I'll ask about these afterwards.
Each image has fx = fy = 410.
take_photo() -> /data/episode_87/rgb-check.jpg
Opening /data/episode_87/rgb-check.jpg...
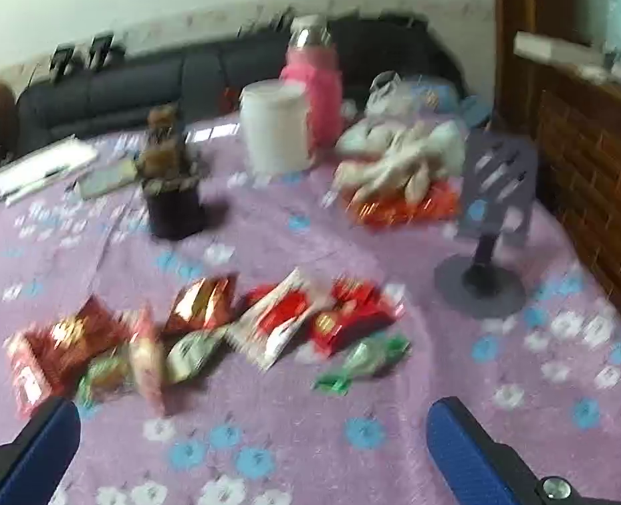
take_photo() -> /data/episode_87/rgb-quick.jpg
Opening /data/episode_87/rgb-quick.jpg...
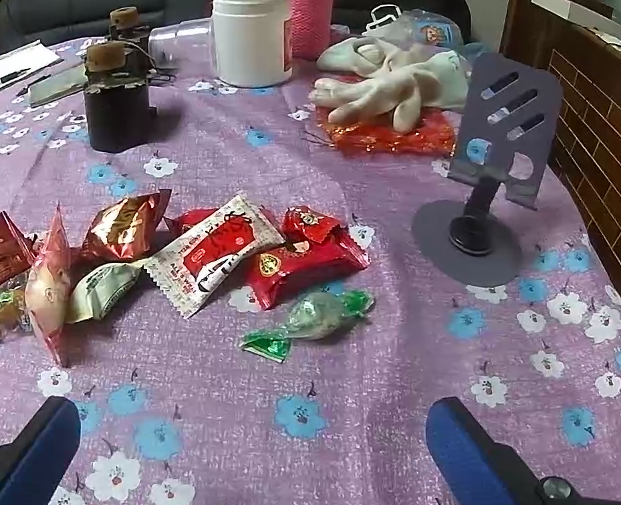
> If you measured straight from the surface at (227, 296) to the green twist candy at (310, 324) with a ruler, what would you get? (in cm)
Around 5 cm.
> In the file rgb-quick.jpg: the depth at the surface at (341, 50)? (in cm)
42 cm from the camera.
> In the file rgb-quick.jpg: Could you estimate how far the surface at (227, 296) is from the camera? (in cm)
About 22 cm from the camera.
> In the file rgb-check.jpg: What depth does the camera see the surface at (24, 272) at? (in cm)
37 cm from the camera.
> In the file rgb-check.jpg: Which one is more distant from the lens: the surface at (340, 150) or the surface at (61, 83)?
Looks like the surface at (61, 83).
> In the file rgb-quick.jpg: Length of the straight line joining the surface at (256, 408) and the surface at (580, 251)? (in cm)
That's roughly 23 cm.
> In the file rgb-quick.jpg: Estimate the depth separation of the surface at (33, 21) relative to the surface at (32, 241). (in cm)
The surface at (33, 21) sits 91 cm further back.
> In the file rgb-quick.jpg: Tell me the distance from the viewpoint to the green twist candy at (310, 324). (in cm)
It's 20 cm away.
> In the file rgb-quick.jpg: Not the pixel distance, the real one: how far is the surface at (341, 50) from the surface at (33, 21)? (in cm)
That's roughly 146 cm.
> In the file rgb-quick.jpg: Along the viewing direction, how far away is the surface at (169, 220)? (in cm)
Its depth is about 25 cm.
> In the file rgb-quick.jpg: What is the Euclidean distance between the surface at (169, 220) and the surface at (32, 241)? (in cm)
roughly 10 cm
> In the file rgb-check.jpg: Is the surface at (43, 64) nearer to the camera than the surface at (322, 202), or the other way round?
I'd say the surface at (322, 202).
